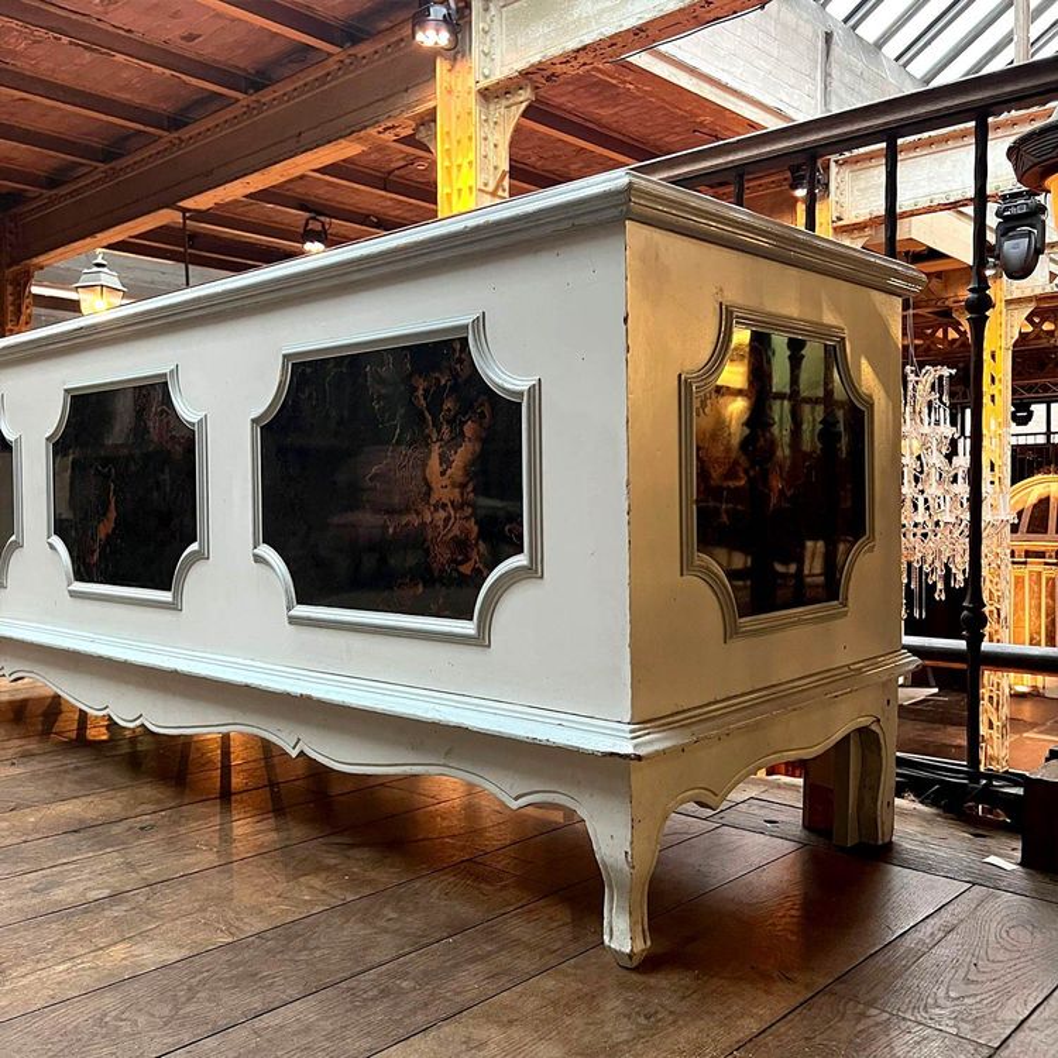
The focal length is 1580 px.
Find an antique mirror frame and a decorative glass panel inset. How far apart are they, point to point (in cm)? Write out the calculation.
Antique mirror frame: pixel (689, 471), depth ≈ 203.1 cm
Decorative glass panel inset: pixel (780, 470), depth ≈ 218.2 cm
Offset across the image ≈ 14.2 cm
Depth offset = 218.2 - 203.1 = 15.1 cm
Total distance = sqrt(offset across the image^2 + depth offset^2) = sqrt(14.2^2 + 15.1^2) = 20.7 cm
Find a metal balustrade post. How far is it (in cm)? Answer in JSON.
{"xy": [978, 446], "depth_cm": 251.6}
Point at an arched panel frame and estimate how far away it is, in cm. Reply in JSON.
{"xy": [531, 485], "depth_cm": 205.9}
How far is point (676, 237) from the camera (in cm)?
201.6
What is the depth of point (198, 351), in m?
2.579
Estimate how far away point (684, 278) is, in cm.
202.3
